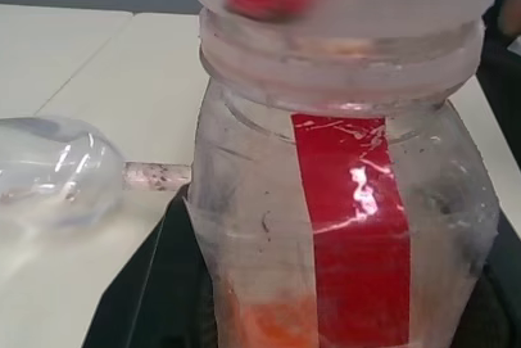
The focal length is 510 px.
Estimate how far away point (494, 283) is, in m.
0.060
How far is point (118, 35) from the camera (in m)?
0.555
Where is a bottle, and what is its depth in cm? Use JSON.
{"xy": [343, 204], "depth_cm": 5.8}
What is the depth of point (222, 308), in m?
0.066
